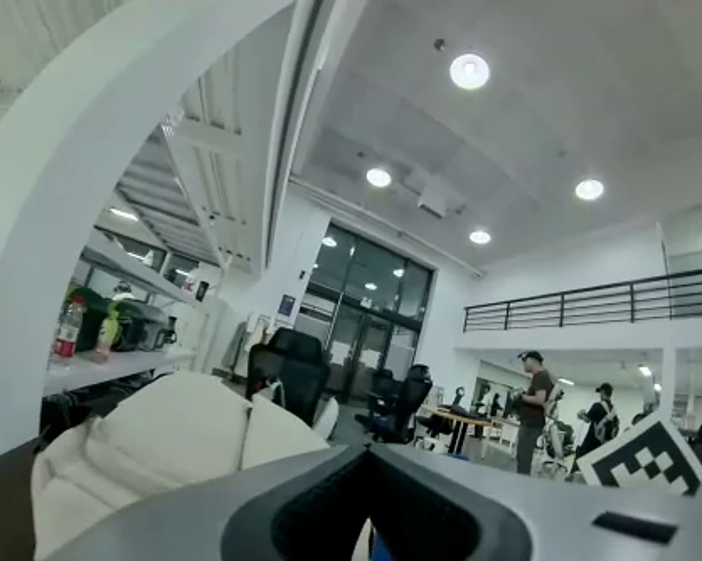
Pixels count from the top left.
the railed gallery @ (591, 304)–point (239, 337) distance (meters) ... 7.50
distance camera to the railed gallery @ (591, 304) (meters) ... 4.03
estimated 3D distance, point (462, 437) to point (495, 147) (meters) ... 5.38
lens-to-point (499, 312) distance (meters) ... 6.14
